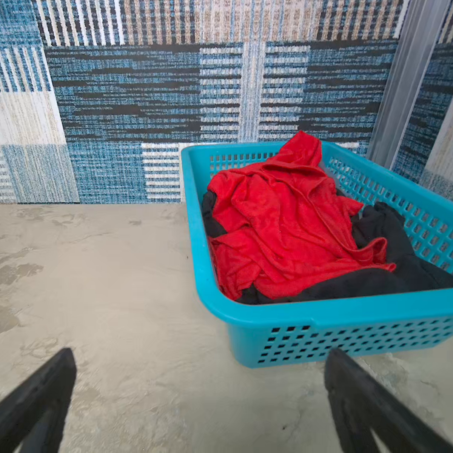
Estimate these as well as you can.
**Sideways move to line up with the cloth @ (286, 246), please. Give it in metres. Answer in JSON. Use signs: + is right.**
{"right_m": 0.090}

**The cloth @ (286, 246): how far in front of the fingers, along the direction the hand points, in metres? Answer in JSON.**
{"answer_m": 0.159}

